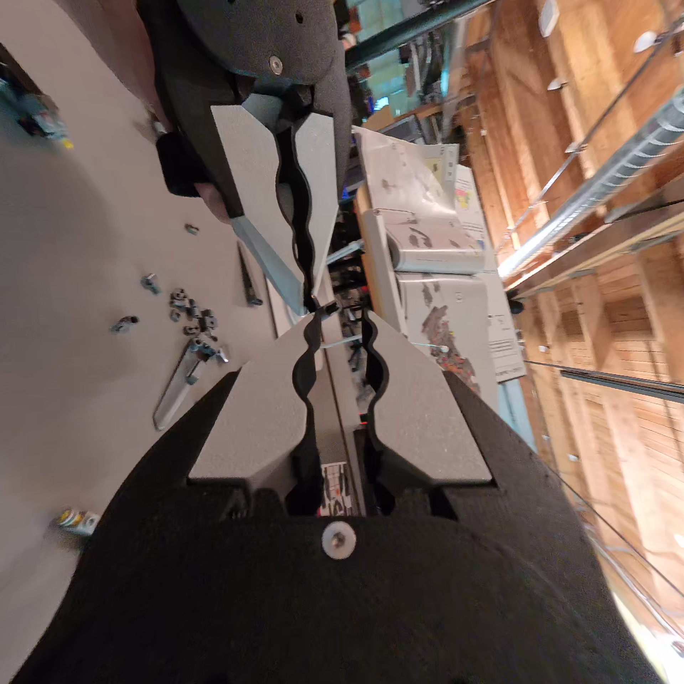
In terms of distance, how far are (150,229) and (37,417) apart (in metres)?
0.167

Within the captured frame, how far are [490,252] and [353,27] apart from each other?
6555 millimetres

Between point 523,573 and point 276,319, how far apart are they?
0.406m

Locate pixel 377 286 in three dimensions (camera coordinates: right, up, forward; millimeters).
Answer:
(51, 82, 420)

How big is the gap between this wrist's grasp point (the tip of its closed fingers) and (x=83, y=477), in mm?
173

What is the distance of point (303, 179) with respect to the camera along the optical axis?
0.147m

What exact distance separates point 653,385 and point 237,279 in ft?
13.402

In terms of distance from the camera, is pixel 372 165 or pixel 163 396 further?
pixel 372 165

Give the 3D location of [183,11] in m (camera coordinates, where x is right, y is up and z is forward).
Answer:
(-0.055, 0.114, 0.100)

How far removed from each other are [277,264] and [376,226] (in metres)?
0.305

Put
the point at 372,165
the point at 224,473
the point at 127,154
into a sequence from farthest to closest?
the point at 372,165
the point at 127,154
the point at 224,473

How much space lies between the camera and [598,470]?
4900 millimetres

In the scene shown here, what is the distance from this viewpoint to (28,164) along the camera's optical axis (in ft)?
0.558

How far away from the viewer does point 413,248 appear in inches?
16.42

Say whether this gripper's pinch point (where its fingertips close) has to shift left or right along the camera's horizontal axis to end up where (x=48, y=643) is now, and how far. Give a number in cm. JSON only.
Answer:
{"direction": "left", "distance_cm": 4.3}

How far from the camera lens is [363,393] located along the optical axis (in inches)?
167.56

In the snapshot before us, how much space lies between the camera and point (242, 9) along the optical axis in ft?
0.361

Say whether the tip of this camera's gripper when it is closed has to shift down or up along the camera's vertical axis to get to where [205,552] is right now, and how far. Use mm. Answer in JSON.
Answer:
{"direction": "down", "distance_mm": 50}

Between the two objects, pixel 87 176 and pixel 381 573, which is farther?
pixel 87 176

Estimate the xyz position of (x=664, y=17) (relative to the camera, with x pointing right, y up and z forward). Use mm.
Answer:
(2609, 2621, 2321)

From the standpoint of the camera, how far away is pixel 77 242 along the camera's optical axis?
0.187 metres

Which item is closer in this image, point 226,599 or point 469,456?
point 226,599

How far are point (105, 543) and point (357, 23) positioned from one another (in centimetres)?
716.4

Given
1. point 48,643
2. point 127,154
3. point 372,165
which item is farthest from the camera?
point 372,165

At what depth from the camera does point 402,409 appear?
80 mm

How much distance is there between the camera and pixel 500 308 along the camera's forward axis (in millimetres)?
545

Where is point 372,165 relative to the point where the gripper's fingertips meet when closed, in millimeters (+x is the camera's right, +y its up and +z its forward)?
(47, 262, 299)
